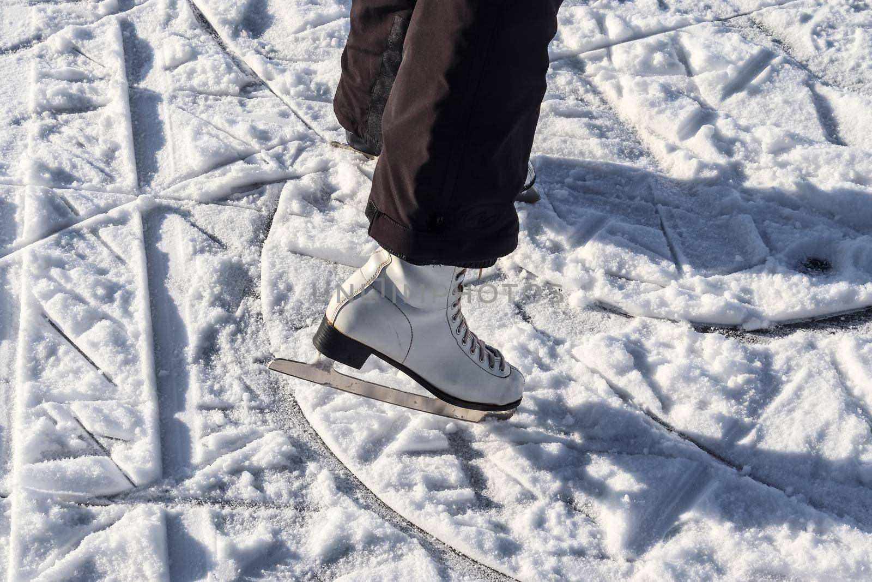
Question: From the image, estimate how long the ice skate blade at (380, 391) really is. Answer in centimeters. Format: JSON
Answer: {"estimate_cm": 28.1}

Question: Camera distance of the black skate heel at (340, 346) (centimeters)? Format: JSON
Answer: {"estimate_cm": 120.3}

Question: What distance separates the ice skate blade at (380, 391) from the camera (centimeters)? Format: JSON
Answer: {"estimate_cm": 125.7}

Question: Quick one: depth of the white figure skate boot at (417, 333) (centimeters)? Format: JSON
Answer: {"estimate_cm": 118.9}

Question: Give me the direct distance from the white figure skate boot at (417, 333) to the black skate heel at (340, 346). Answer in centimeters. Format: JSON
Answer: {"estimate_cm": 8.7}

